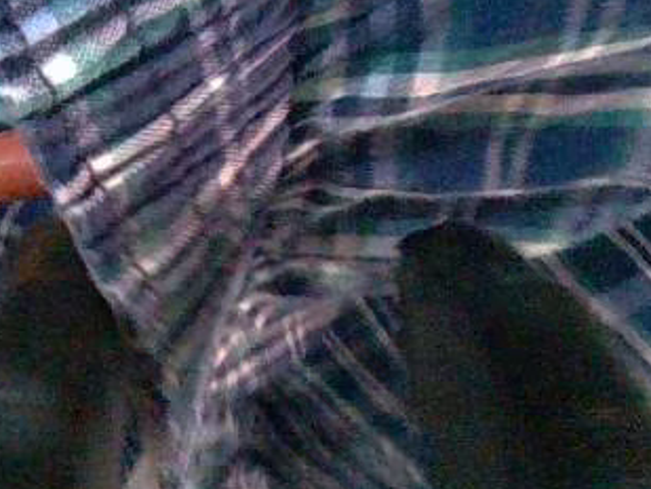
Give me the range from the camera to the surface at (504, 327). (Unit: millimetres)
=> 79 mm.
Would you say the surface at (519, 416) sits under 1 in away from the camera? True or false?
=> False.
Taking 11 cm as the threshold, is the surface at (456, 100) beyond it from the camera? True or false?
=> False.
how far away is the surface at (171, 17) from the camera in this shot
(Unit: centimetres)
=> 7.1 cm.
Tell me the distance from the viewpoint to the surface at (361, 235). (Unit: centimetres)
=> 9.8 cm.
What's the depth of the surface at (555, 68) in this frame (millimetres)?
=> 88 mm.
